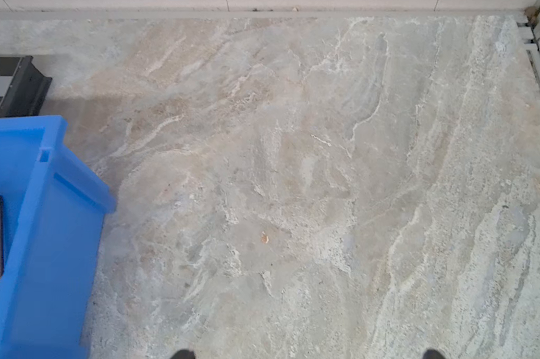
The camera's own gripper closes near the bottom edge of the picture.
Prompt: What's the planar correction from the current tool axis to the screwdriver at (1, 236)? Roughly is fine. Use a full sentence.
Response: The alignment correction needed for the screwdriver at (1, 236) in the end effector's frame is 12 in to the left and 6 in down.

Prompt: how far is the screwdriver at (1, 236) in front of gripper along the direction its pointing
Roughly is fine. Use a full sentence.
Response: Only counting the approach direction, the screwdriver at (1, 236) is forward of the fingertip plane by 9 in.

